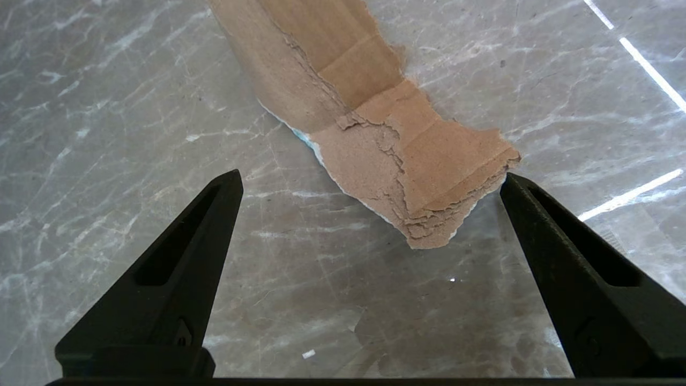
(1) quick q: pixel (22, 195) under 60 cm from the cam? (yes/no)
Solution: Yes.
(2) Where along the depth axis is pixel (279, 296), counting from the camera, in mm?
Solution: 168 mm.
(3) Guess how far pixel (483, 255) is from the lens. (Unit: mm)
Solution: 144 mm.
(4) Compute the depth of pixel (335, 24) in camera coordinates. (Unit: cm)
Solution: 13.6 cm.
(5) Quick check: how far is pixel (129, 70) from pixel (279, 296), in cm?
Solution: 18.7 cm.
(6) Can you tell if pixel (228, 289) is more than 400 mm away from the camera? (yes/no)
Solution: No.
